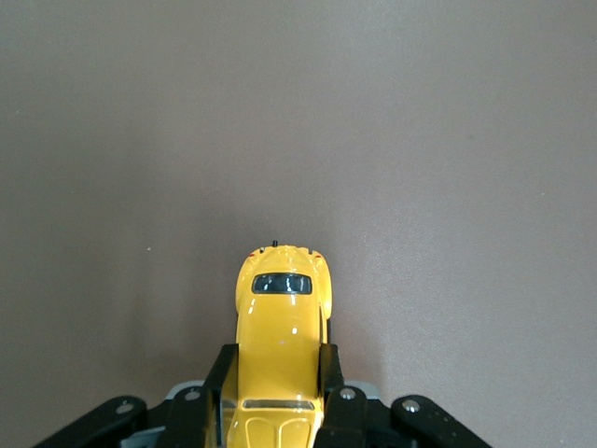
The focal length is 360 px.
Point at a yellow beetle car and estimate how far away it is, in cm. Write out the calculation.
Position in the image: (284, 282)
Edges: (238, 343), (319, 348)
Size in the image = sqrt((319 - 238)^2 + (348 - 343)^2) = 81 px
True size: about 3.2 cm
Depth = focal length * true size / size in the image = 360 * 3.2 / 81 = 14.2 cm
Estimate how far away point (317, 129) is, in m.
0.201
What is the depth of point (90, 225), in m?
0.197
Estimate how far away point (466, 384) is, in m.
0.173
